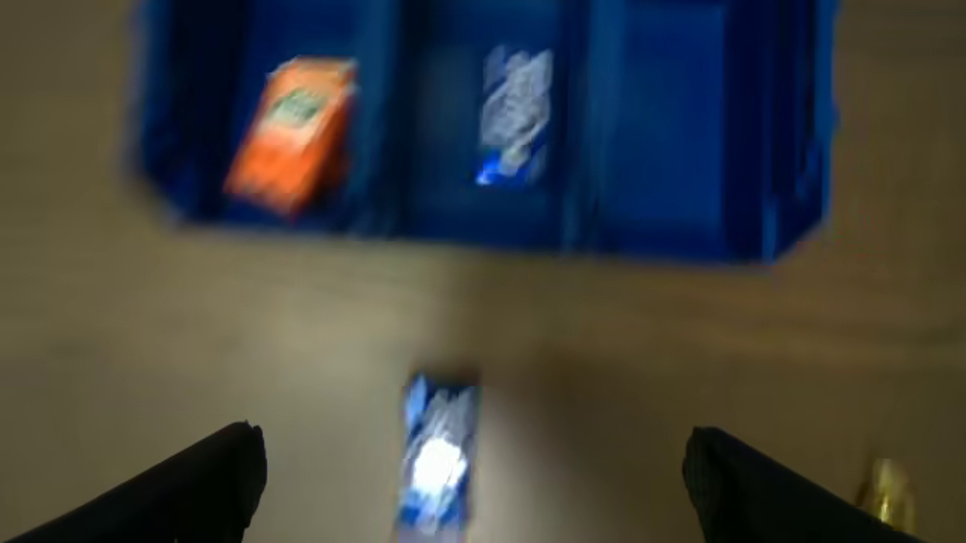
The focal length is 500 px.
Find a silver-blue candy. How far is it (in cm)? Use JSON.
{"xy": [515, 112], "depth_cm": 26.6}
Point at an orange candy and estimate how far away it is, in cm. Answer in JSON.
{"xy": [292, 131], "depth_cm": 24.3}
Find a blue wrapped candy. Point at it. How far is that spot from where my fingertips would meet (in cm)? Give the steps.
Where the fingertips would meet: pixel (481, 428), depth ≈ 9.9 cm
Blue wrapped candy: pixel (439, 451), depth ≈ 25.7 cm
Forward = object depth - fingertip depth = 25.7 - 9.9 = 15.8 cm
Right of the fingertips ≈ -2.1 cm
Down from the fingertips ≈ 6.1 cm
Straight-line distance = sqrt(forward^2 + right^2 + down^2) = sqrt(15.8^2 + (-2.1)^2 + 6.1^2) = 17.1 cm
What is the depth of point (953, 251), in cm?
29.7
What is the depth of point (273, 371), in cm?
28.2
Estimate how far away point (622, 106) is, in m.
0.296
